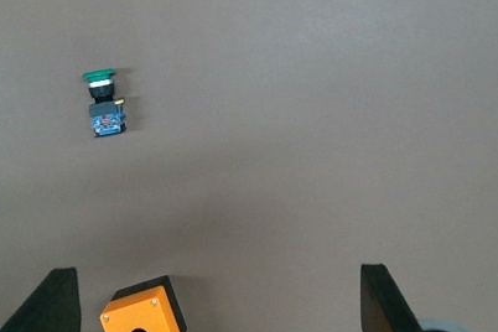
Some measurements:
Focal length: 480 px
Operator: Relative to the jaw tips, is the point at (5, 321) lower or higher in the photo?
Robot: Lower.
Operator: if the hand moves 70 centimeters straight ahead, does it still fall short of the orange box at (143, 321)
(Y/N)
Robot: N.
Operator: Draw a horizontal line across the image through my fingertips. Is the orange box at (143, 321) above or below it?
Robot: Below.
